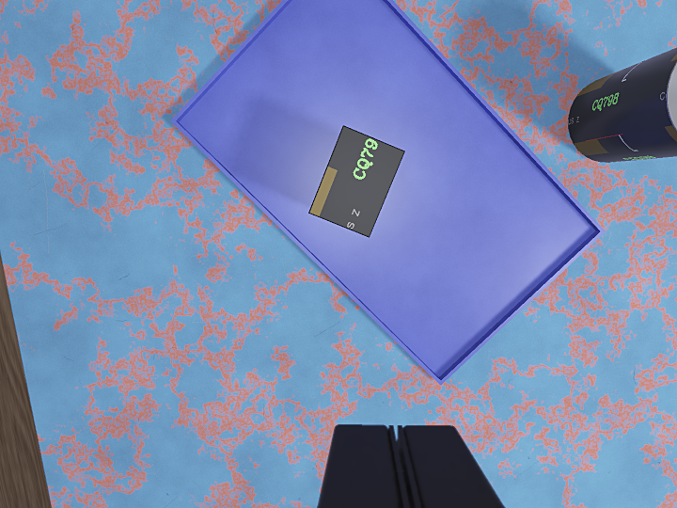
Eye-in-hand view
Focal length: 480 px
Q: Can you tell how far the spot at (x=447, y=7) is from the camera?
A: 14.5 in
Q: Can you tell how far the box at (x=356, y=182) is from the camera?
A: 12.3 in
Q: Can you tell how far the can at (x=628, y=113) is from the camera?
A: 11.9 in
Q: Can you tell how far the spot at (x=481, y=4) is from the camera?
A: 14.5 in
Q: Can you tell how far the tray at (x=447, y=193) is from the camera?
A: 15.2 in
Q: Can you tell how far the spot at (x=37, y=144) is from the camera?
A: 15.0 in
